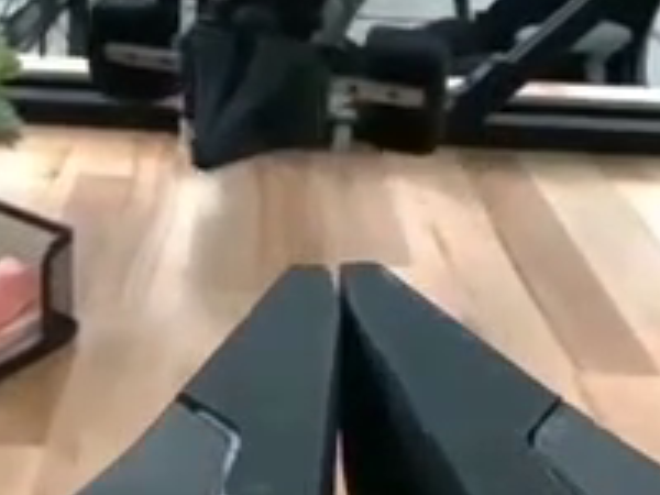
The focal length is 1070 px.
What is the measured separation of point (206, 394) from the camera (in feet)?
0.250

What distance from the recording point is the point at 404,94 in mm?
533

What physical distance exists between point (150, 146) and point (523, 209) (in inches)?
9.92

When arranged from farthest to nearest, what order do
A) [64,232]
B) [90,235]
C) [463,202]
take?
[463,202] > [90,235] > [64,232]

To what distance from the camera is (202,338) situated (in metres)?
0.503

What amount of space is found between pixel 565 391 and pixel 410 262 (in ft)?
0.433

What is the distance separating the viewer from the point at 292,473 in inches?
2.59

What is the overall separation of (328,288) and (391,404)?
0.019 metres

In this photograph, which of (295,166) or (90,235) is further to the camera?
(295,166)

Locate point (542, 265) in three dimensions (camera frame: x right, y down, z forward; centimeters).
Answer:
(11.7, 0.9, 60.6)

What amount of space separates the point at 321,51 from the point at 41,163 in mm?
230

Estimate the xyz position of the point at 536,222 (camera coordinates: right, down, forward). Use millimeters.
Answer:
(123, -16, 659)

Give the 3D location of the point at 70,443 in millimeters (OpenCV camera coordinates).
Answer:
(-102, 76, 424)

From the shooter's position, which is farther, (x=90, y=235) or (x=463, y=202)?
(x=463, y=202)

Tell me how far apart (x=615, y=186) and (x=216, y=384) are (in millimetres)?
683

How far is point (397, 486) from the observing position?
82mm

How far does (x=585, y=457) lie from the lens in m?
0.069

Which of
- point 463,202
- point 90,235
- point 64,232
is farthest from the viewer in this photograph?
point 463,202

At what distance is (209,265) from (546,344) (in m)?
0.176

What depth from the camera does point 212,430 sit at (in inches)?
2.78

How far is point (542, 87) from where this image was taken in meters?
0.843

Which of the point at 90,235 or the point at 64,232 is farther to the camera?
the point at 90,235

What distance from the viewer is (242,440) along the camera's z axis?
0.070 m
